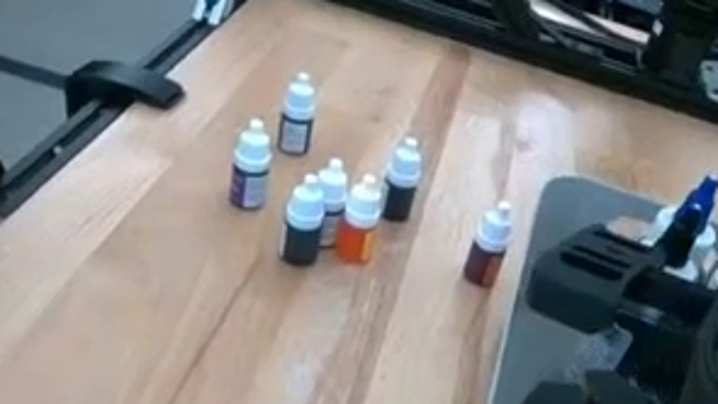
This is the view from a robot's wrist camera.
Would pixel [573, 45] be more than 33 centimeters from the camera in this shot? Write 1 for yes and 0 for no.
1
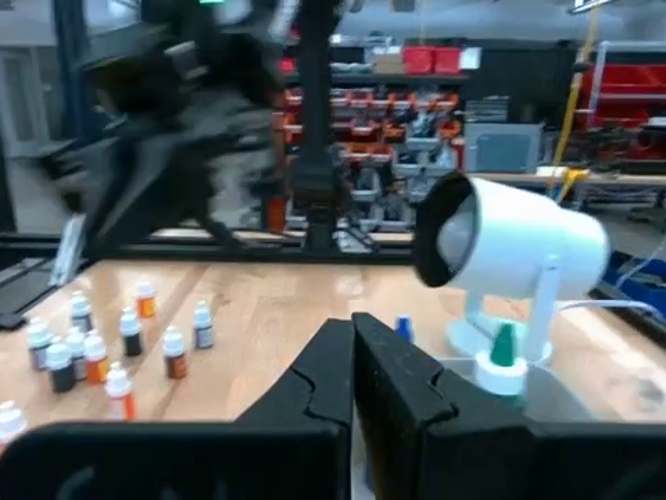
Would pixel [539, 27] be more than 940 centimeters from the camera in this shot? Write 1 for yes and 0 for no.
0
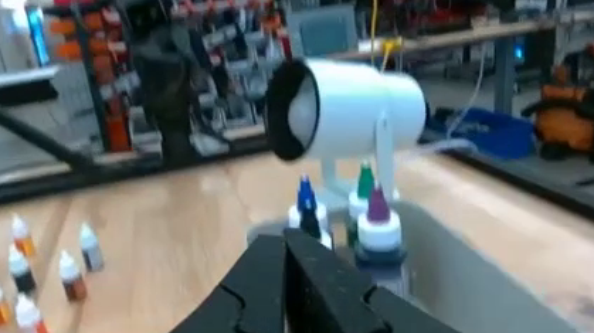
Would pixel [506, 155] be more than 600 centimeters from the camera in this shot? Write 1 for yes and 0 for no.
0
